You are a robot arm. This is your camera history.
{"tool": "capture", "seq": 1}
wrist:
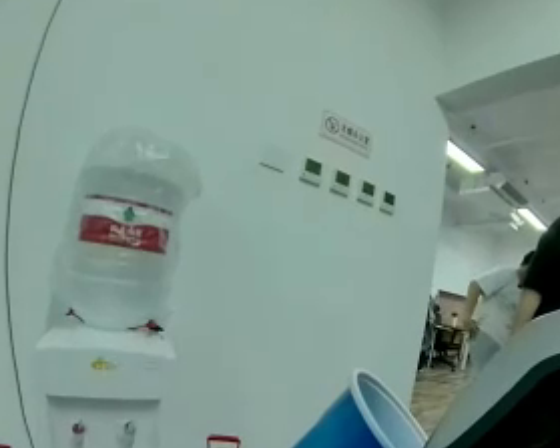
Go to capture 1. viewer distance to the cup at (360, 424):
0.10 m.
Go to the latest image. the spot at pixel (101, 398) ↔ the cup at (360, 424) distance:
0.64 m.
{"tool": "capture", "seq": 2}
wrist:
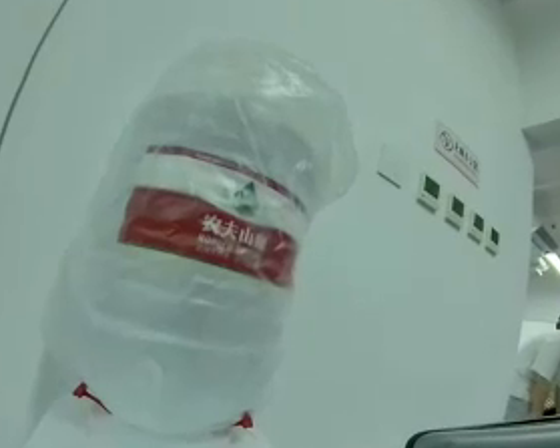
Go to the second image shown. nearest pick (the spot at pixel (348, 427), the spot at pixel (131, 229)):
The spot at pixel (131, 229).
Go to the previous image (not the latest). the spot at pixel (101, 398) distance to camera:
0.52 m.
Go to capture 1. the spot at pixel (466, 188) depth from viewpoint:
3.88 m.
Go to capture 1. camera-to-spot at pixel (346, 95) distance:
1.26 m.
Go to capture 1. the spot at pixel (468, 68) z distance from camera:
1.40 m.
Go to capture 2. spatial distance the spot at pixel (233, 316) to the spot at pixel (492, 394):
1.13 m.
